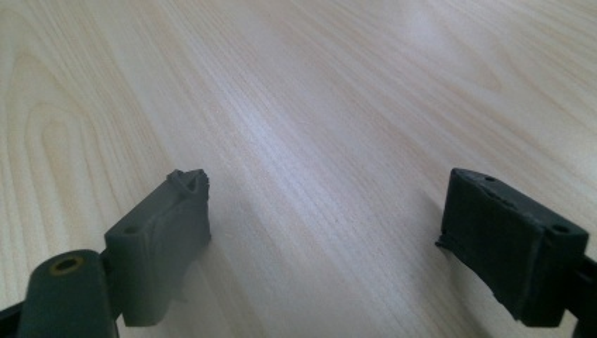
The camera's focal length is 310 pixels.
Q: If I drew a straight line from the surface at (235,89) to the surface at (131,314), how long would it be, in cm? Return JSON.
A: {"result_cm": 9.7}
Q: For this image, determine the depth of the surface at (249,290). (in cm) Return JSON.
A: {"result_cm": 9.5}
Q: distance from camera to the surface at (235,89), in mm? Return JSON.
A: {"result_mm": 135}
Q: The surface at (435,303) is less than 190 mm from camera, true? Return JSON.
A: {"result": true}
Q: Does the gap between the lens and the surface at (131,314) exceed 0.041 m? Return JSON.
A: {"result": true}
